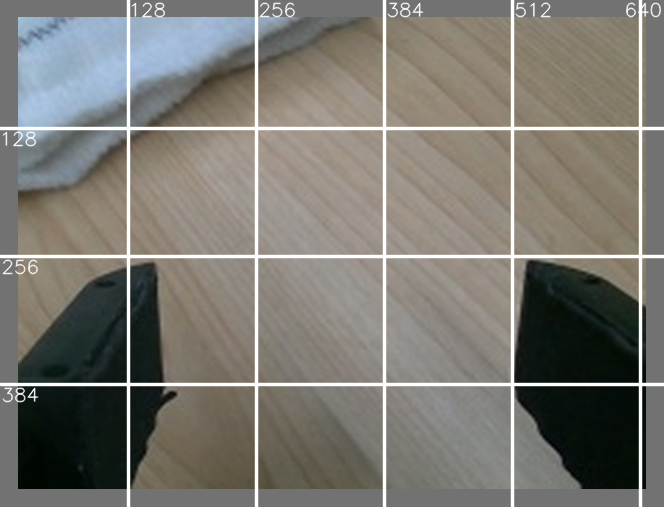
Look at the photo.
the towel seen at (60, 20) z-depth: 0.143 meters.
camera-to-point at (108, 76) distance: 0.143 meters.
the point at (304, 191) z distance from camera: 0.159 meters.
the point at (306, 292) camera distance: 0.147 meters.
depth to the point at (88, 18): 0.145 meters.
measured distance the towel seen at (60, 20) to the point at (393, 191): 0.094 meters.
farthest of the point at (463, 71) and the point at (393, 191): The point at (463, 71).
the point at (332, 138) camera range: 0.169 meters.
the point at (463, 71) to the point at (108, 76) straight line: 0.107 meters.
